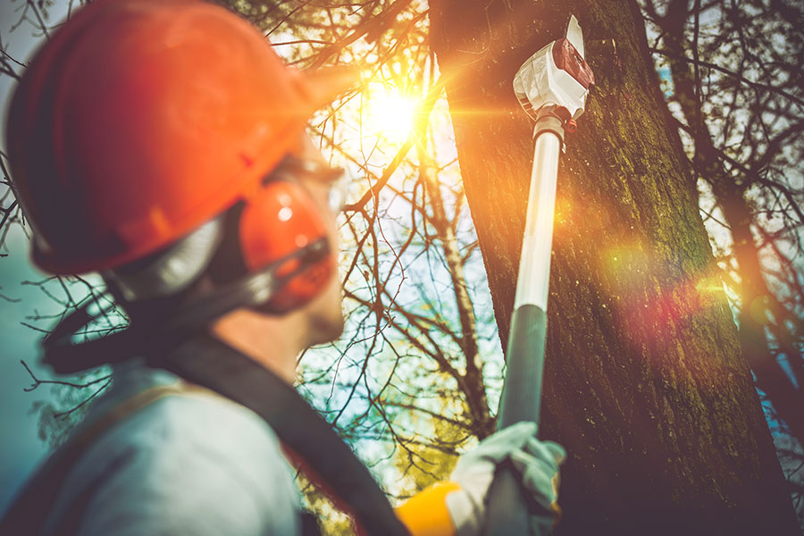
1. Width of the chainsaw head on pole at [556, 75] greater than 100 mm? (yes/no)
yes
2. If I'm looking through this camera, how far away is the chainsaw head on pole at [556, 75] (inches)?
approximately 50.7 in
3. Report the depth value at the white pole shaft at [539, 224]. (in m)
approximately 1.179 m
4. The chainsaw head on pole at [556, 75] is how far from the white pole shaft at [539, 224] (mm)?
approximately 376 mm
